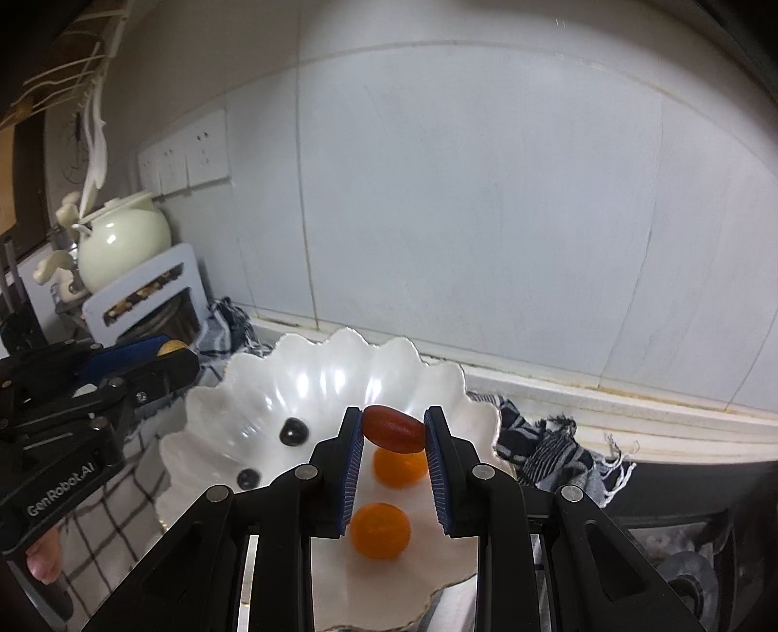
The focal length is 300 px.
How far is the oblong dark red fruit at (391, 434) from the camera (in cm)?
12.1
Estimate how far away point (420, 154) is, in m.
0.218
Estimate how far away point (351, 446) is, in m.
0.093
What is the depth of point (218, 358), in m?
0.353
